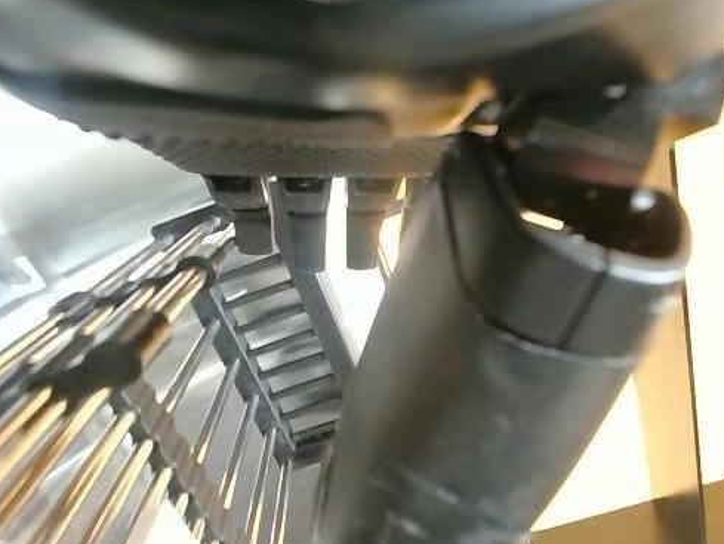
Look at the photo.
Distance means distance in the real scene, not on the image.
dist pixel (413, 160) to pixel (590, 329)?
1.6 in
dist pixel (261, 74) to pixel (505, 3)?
1.0 in
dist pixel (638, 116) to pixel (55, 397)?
5.3 in
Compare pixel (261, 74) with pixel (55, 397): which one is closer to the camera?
pixel (261, 74)
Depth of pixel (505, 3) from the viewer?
1.7 in
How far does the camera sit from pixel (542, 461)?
2.1 in
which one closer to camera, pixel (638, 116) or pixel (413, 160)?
pixel (638, 116)
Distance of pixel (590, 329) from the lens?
1.7 in
